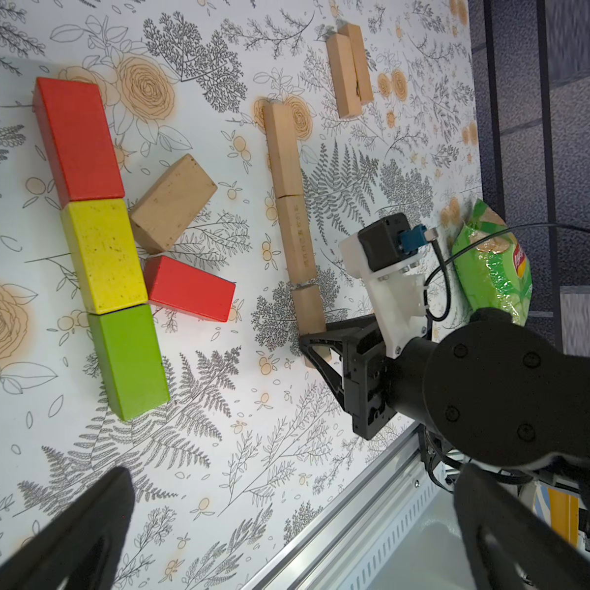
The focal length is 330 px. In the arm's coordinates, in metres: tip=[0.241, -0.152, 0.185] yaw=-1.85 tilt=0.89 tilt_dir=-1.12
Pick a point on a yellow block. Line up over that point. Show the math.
Yellow block: at (95, 222)
Going straight down, the gripper lands at: (133, 398)
Offset right in the image ≈ -0.024 m
Offset up in the image ≈ 0.095 m
Image right, in the arm's axes = (cos(yaw), sin(yaw)) = (cos(-1.85), sin(-1.85)) = (-0.276, -0.961)
Image up, in the arm's axes = (-sin(yaw), cos(yaw)) = (0.961, -0.276)
Move = offset right × image right + offset up × image up = -0.024 × (-0.276, -0.961) + 0.095 × (0.961, -0.276) = (0.098, -0.003) m
New position = tip + move = (0.241, -0.152) + (0.098, -0.003) = (0.339, -0.155) m
Length of the move = √(0.098² + (-0.003)²) = 0.098 m
Lined up before the move (within 0.02 m)? 0.098 ≥ 0.02, so no
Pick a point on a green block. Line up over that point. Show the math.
Green block: at (122, 330)
Going straight down, the gripper lands at: (133, 398)
Offset right in the image ≈ -0.008 m
Offset up in the image ≈ 0.038 m
Image right, in the arm's axes = (cos(yaw), sin(yaw)) = (cos(-1.85), sin(-1.85)) = (-0.276, -0.961)
Image up, in the arm's axes = (-sin(yaw), cos(yaw)) = (0.961, -0.276)
Move = offset right × image right + offset up × image up = -0.008 × (-0.276, -0.961) + 0.038 × (0.961, -0.276) = (0.039, -0.003) m
New position = tip + move = (0.241, -0.152) + (0.039, -0.003) = (0.280, -0.155) m
Length of the move = √(0.039² + (-0.003)²) = 0.039 m
Lined up before the move (within 0.02 m)? 0.039 ≥ 0.02, so no
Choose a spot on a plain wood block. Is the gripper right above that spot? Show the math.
Plain wood block: at (177, 197)
Going straight down, the gripper lands at: (133, 398)
Offset right in the image ≈ 0.022 m
Offset up in the image ≈ 0.119 m
Image right, in the arm's axes = (cos(yaw), sin(yaw)) = (cos(-1.85), sin(-1.85)) = (-0.276, -0.961)
Image up, in the arm's axes = (-sin(yaw), cos(yaw)) = (0.961, -0.276)
Move = offset right × image right + offset up × image up = 0.022 × (-0.276, -0.961) + 0.119 × (0.961, -0.276) = (0.108, -0.054) m
New position = tip + move = (0.241, -0.152) + (0.108, -0.054) = (0.349, -0.206) m
Length of the move = √(0.108² + (-0.054)²) = 0.121 m
Lined up (within 0.02 m)? 0.121 ≥ 0.02, so no
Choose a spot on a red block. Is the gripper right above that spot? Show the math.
Red block: at (69, 107)
Going straight down, the gripper lands at: (133, 398)
Offset right in the image ≈ -0.039 m
Offset up in the image ≈ 0.151 m
Image right, in the arm's axes = (cos(yaw), sin(yaw)) = (cos(-1.85), sin(-1.85)) = (-0.276, -0.961)
Image up, in the arm's axes = (-sin(yaw), cos(yaw)) = (0.961, -0.276)
Move = offset right × image right + offset up × image up = -0.039 × (-0.276, -0.961) + 0.151 × (0.961, -0.276) = (0.156, -0.004) m
New position = tip + move = (0.241, -0.152) + (0.156, -0.004) = (0.397, -0.156) m
Length of the move = √(0.156² + (-0.004)²) = 0.156 m
Lined up (within 0.02 m)? 0.156 ≥ 0.02, so no
